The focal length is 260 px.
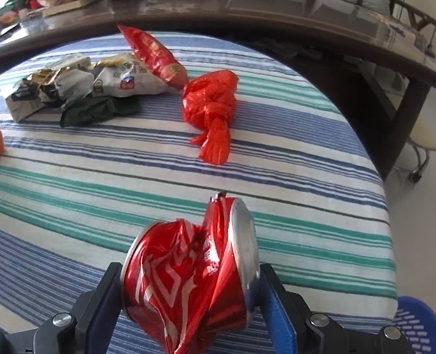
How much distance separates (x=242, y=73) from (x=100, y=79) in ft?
0.571

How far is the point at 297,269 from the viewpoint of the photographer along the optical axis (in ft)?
0.505

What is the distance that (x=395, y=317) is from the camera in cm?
13.7

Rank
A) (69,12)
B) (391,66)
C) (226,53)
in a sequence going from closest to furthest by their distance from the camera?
(226,53) < (391,66) < (69,12)

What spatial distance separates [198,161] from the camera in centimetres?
21.1

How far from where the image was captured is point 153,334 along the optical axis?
0.297ft

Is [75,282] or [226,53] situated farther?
[226,53]

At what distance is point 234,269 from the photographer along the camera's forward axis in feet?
0.303

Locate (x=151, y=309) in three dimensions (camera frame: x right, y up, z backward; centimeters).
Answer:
(-2.4, -4.9, -8.7)

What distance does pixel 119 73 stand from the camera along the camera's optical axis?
24.9cm

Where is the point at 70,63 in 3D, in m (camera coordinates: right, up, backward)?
(-0.175, 0.144, -0.263)

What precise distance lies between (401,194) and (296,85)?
2.559ft

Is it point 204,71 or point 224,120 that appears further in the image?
point 204,71

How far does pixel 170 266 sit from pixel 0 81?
0.514 m

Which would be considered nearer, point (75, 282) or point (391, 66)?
point (75, 282)

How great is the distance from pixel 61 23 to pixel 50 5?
236 millimetres

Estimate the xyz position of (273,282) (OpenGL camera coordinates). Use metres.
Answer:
(0.022, -0.039, -0.092)

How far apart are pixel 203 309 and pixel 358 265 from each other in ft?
0.411

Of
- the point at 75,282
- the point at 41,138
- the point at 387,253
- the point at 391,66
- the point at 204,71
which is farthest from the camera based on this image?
the point at 391,66

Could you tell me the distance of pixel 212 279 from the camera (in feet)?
0.306

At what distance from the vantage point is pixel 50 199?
177mm

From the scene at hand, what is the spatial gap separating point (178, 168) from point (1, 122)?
0.262 meters

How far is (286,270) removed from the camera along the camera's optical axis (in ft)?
0.503
